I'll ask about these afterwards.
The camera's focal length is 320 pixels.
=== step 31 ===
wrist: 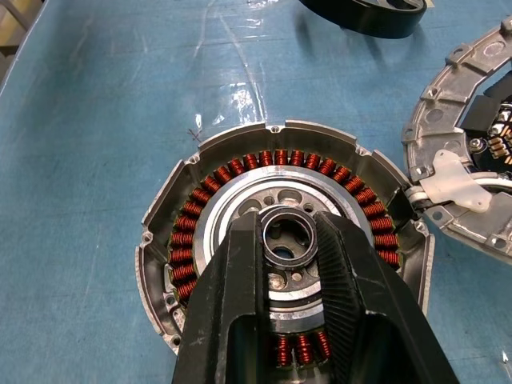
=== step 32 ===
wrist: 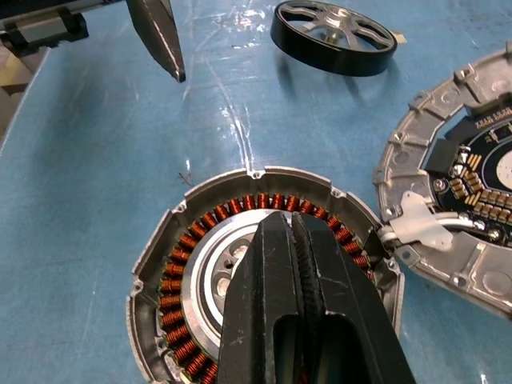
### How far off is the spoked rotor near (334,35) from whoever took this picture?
0.203 meters

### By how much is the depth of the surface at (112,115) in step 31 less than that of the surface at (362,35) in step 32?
0.030 meters

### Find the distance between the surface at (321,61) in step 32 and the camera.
0.194 meters

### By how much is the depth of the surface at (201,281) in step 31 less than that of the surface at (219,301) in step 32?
0.043 meters

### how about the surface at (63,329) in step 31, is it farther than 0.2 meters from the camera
no

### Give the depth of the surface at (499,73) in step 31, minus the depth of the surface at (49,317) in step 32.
-0.033 meters

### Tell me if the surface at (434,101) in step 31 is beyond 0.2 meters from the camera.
no

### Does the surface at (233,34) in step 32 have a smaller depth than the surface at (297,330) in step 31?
no

